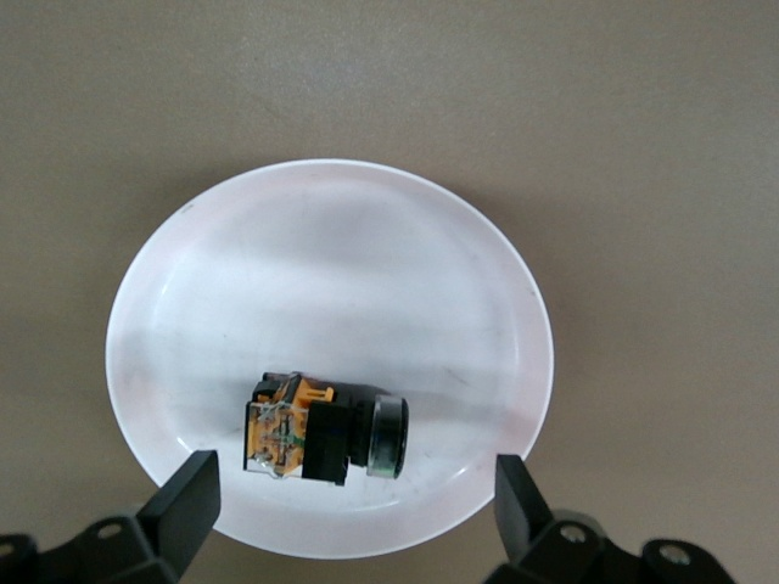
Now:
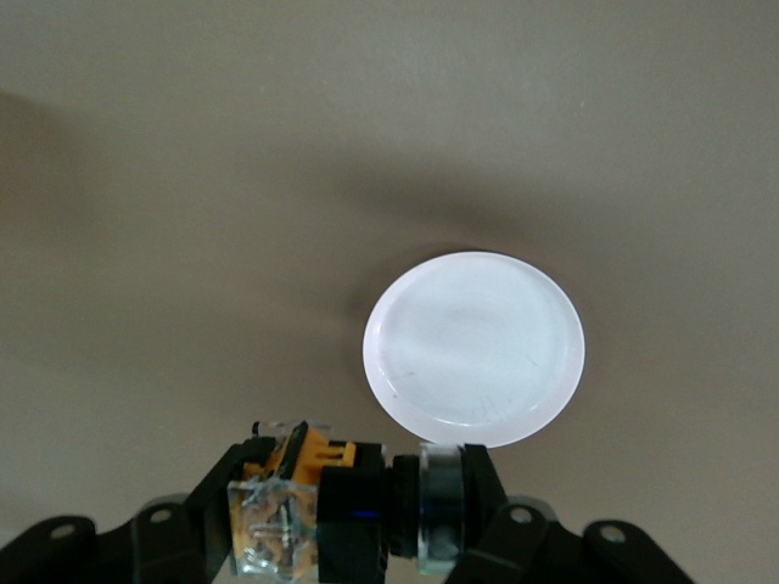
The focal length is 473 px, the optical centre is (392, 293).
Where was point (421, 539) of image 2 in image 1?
moved
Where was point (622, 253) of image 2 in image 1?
[603, 150]
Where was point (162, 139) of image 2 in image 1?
out of view
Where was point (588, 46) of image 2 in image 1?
out of view
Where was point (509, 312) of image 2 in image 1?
[403, 289]
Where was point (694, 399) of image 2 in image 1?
[742, 410]
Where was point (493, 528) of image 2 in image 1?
on the gripper
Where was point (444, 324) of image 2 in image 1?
[281, 327]
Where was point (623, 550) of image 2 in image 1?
on the gripper
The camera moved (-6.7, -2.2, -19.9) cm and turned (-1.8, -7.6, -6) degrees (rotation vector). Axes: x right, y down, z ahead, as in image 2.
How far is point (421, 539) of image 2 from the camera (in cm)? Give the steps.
Match in image 1: it moved, so can't triangulate
Estimated depth ≈ 12.4 cm
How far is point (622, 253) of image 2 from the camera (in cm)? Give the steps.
Match in image 1: (603, 150)
Lens distortion: small
Without the rotation = (603, 150) rotated by (1.8, 7.6, 6) degrees = (702, 151)
Shift in y = 151 − 253 = -102 px
Pixels from centre = 151 − 293 = -142 px
Depth = (focal length × move down − pixels from centre × move ahead) / shift = (473 × (-2.2) − (-142) × (-19.9)) / (-102) = (-1040.6 − 2825.8) / (-102) = -3866.4 / (-102) = 37.9 cm
